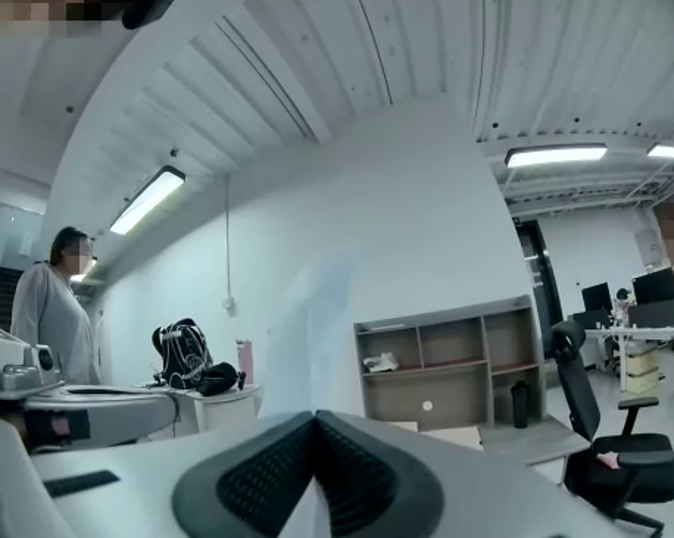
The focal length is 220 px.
Prompt: Give the range difference of the surface at (118, 265) relative to the surface at (361, 262). [feet]
Response: 4.7 feet

Prompt: quick check: the surface at (128, 369) or the surface at (255, 246) closer to cam?
Response: the surface at (255, 246)

Prompt: Estimate the camera's range to the surface at (476, 324). [feet]
Response: 3.4 feet

Prompt: depth from camera for the surface at (361, 138)
[feet]
Response: 5.2 feet

Prompt: How far into the scene is the surface at (278, 175), counting from the camera (feet)?
Response: 5.8 feet

Prompt: Roughly how far is the surface at (361, 138) from the surface at (128, 369) in the actual scene (feet)?
Response: 12.6 feet

